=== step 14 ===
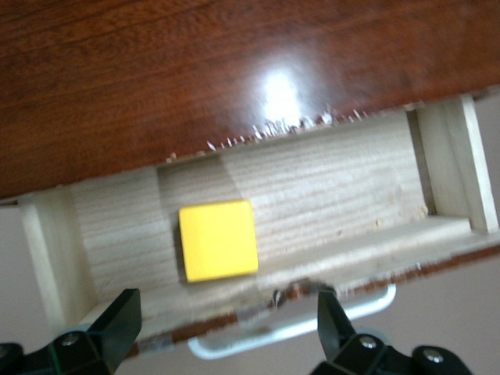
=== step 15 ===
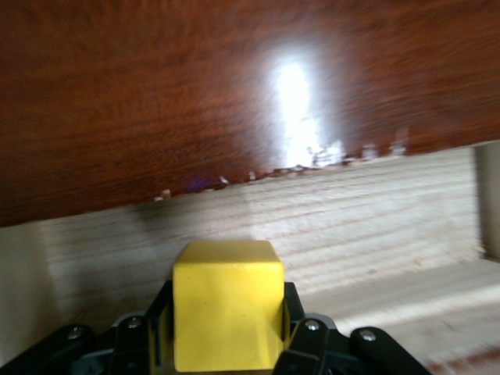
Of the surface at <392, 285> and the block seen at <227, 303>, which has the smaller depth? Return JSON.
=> {"estimate": "block seen at <227, 303>"}
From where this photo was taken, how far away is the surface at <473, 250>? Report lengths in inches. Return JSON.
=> {"estimate_in": 8.5}
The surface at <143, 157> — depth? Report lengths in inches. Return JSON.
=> {"estimate_in": 4.1}
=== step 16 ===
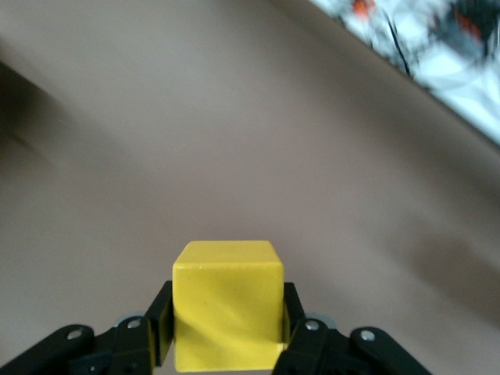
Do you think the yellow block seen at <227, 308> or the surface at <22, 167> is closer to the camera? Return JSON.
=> {"estimate": "yellow block seen at <227, 308>"}
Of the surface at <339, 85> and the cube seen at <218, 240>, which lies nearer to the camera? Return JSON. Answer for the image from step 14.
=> {"estimate": "surface at <339, 85>"}
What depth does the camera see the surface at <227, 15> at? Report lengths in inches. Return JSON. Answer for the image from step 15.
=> {"estimate_in": 4.1}
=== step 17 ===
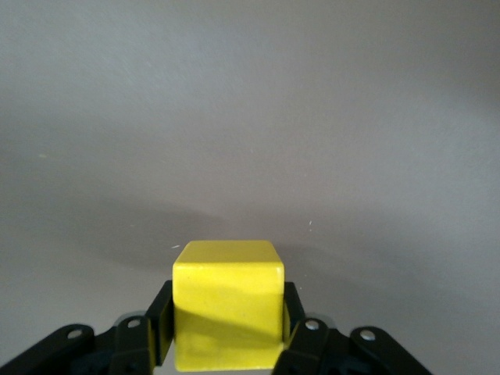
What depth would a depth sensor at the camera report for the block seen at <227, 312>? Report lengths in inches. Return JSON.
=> {"estimate_in": 5.4}
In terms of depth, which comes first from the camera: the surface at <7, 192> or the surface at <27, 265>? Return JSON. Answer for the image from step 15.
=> {"estimate": "surface at <7, 192>"}
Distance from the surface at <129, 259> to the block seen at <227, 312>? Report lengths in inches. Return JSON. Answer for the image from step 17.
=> {"estimate_in": 5.8}
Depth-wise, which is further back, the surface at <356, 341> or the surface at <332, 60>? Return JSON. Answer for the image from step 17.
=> {"estimate": "surface at <332, 60>"}
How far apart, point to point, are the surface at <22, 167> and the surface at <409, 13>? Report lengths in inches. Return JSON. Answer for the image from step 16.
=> {"estimate_in": 28.2}
